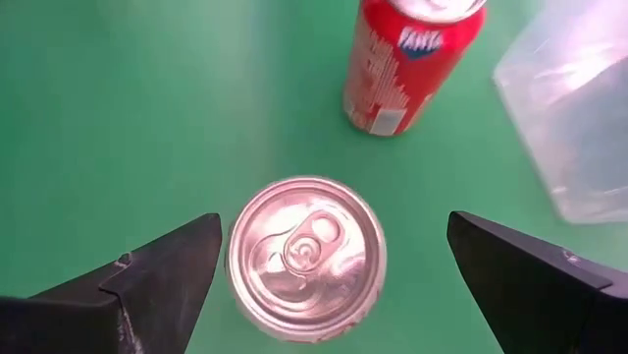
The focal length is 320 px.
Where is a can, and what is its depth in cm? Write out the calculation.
Pixel: (306, 257)
Edges: (226, 260), (386, 260)
Size in pixels = 386 - 226 = 160 px
Actual size: about 6.0 cm
Depth = focal length * actual size / size in pixels = 320 * 6.0 / 160 = 12.0 cm
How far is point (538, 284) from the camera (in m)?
0.071
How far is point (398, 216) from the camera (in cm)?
24.2
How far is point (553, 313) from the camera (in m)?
0.067
